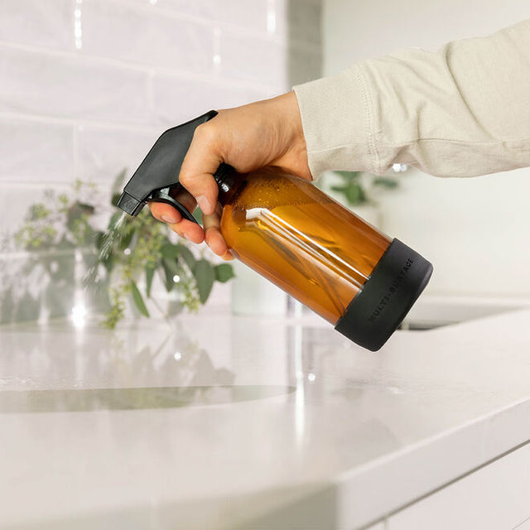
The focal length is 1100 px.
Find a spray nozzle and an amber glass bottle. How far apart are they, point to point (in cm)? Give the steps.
Spray nozzle: pixel (161, 170), depth: about 76.2 cm
Amber glass bottle: pixel (296, 240), depth: about 75.2 cm
Difference across the image: about 10.5 cm
Depth difference = 76.2 - 75.2 = 1.0 cm
Distance = sqrt(difference across the image^2 + depth difference^2) = sqrt(10.5^2 + 1.0^2) = 10.5 cm
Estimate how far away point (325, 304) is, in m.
0.755
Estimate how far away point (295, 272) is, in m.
0.759
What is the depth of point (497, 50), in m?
0.802
